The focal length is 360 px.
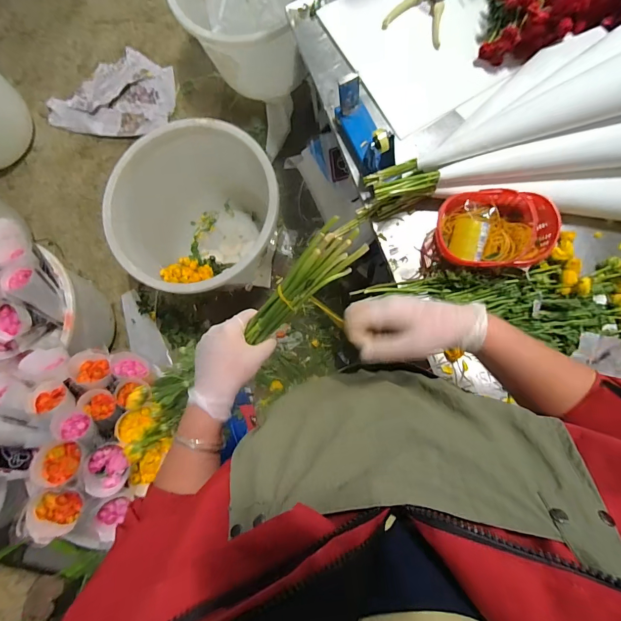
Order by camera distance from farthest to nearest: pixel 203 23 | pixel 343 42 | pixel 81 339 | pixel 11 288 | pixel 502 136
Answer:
1. pixel 203 23
2. pixel 81 339
3. pixel 11 288
4. pixel 343 42
5. pixel 502 136

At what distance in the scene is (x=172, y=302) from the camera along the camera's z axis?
1580 millimetres

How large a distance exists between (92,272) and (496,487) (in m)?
1.840

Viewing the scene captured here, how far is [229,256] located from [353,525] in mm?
1487

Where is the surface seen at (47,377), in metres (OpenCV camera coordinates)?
(-0.777, 0.198, 1.068)

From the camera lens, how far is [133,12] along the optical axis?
6.501 ft

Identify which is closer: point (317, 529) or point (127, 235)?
point (317, 529)

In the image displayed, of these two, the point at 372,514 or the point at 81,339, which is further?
the point at 81,339

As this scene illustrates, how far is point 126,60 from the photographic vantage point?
1818 millimetres

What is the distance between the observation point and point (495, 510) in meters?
0.220

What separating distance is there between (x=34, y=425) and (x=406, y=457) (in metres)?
1.250

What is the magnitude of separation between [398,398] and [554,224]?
51.4cm

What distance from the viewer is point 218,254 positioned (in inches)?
63.70

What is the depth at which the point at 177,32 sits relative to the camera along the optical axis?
181.1 centimetres

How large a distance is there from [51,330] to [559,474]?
4.768 ft

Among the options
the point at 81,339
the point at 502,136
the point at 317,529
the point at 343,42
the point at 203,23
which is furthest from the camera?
the point at 203,23

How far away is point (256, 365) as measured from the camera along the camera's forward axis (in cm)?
45.2

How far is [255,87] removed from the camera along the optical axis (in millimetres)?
1546

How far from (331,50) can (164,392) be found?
0.789 meters

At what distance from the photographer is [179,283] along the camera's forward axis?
46.15 inches

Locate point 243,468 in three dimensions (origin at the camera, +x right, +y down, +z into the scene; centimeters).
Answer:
(-5.5, 12.9, 29.4)

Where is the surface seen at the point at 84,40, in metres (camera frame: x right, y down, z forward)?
(-1.174, -1.405, 1.880)

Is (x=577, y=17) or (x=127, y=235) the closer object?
(x=577, y=17)
